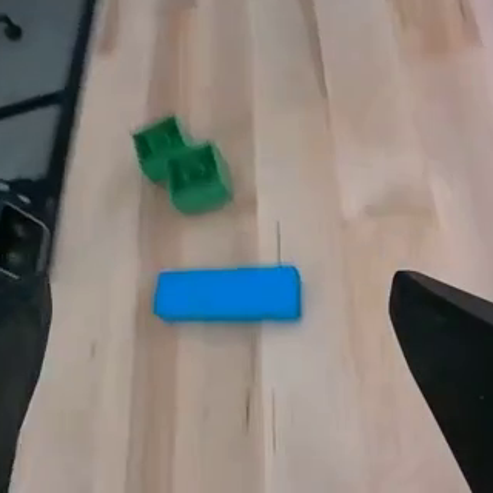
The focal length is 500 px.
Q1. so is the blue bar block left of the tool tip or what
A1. nope

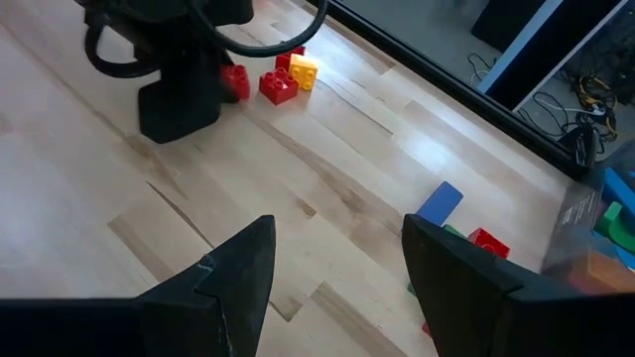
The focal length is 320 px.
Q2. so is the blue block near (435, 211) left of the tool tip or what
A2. nope

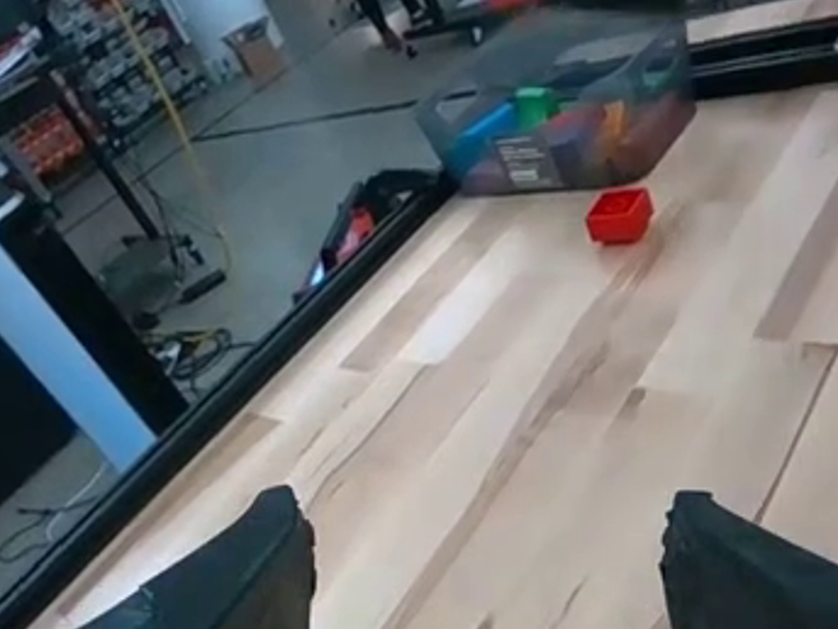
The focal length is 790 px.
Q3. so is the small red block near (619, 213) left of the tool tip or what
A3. nope

